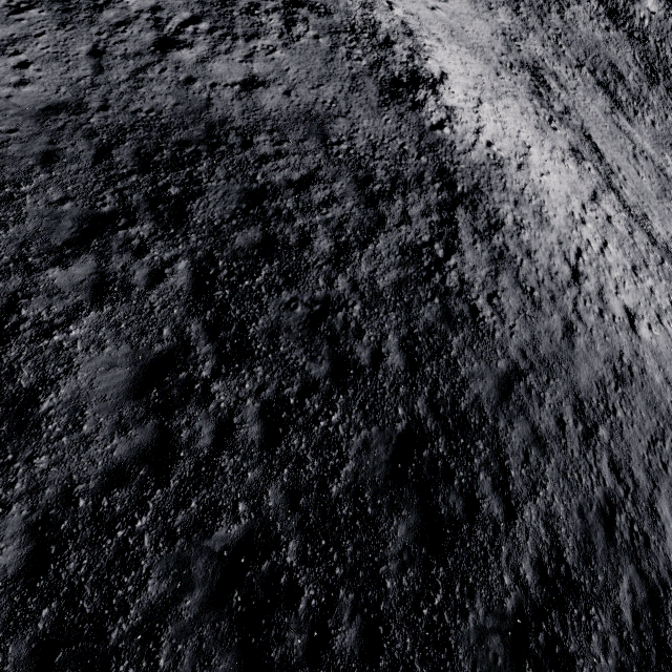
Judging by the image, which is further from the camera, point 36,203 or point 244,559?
point 36,203

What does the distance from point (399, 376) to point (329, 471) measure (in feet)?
10.1

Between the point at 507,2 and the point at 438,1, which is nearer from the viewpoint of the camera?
the point at 438,1

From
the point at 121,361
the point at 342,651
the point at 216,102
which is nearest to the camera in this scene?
the point at 342,651

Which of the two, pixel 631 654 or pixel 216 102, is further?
pixel 216 102

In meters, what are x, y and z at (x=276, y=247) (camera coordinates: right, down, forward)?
(-1.69, -2.53, 9.59)

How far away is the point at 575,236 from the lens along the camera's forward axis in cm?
1645

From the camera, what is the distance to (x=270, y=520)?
21.6ft

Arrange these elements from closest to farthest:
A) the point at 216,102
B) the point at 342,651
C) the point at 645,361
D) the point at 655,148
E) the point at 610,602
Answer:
the point at 342,651
the point at 610,602
the point at 216,102
the point at 645,361
the point at 655,148

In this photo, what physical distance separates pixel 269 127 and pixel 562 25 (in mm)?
54918

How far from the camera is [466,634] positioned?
6578 mm

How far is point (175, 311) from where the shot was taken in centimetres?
795

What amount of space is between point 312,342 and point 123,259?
497 centimetres

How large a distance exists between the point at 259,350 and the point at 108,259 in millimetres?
4174

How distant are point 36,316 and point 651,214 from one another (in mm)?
37305

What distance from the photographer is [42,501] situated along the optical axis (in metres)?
5.78

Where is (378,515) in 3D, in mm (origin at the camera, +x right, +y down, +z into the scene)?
(905, 3811, 7152)

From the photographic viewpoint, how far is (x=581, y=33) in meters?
44.5

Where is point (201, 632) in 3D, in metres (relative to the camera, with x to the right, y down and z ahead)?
(-2.24, 4.92, 5.58)

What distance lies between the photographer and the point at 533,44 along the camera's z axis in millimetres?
36844

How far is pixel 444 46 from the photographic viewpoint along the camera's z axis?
23766 mm

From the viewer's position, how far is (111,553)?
5719mm

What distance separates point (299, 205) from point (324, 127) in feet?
14.4
